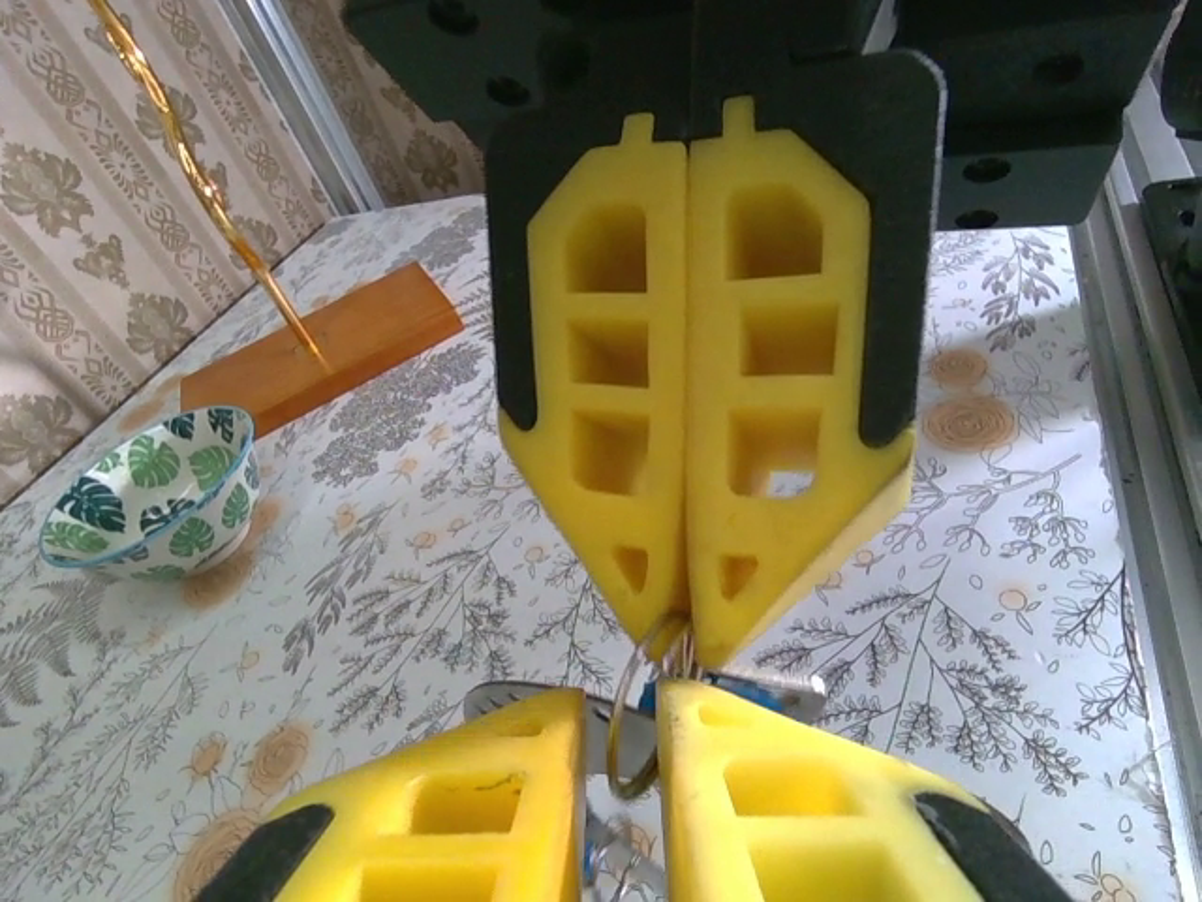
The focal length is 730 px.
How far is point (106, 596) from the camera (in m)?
0.427
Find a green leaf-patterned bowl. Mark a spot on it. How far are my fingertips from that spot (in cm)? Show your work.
Where the fingertips would meet: at (621, 720), depth ≈ 9.4 cm
Green leaf-patterned bowl: at (194, 465), depth ≈ 45.3 cm
Ahead = object depth − fingertip depth = 45.3 − 9.4 = 35.9 cm
Right of the fingertips ≈ -25.9 cm
Down from the fingertips ≈ -2.6 cm
Total distance = √(ahead² + right² + down²) = √(35.9² + (-25.9)² + (-2.6)²) = 44.3 cm
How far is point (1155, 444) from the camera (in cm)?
29.5
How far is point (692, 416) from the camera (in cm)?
8.7
